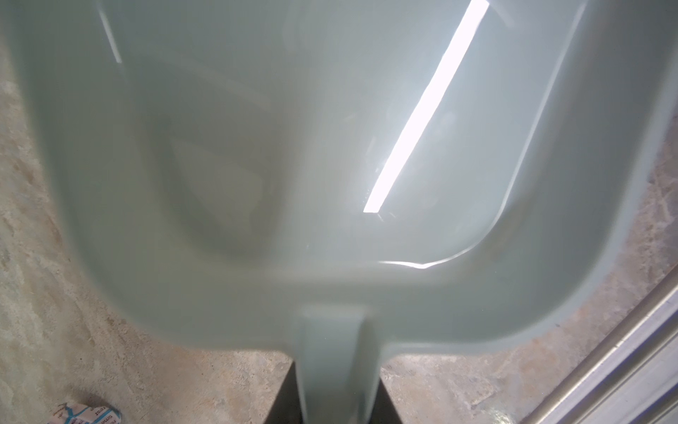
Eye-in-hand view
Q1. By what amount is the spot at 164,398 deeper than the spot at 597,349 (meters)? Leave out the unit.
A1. 0.074

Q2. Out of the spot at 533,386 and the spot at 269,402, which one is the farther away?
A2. spot at 269,402

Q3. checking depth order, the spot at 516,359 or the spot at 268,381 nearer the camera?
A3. spot at 516,359

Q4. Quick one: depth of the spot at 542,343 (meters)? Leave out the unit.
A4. 0.140

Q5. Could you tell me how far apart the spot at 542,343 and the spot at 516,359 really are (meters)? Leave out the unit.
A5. 0.017

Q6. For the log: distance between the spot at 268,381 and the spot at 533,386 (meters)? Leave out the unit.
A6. 0.179

